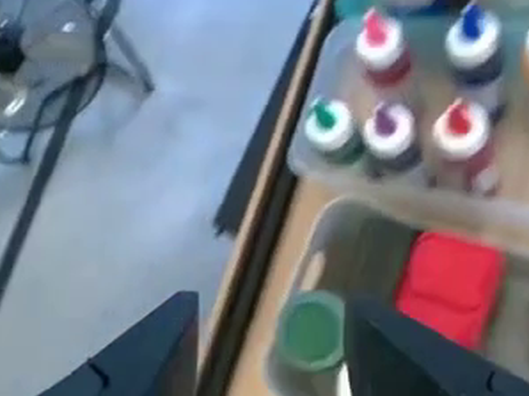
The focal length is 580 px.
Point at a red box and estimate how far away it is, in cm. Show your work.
Position in the image: (453, 270)
Endpoints: (405, 270), (494, 304)
Size in pixels = √((494 - 405)² + (304 - 270)²) = 95 px
Actual size ≈ 5.0 cm
Distance from the camera = focal length · actual size / size in pixels = 580 · 5.0 / 95 = 30.5 cm
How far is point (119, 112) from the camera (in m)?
1.81
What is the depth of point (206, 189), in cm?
155.6
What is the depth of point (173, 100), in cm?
172.1
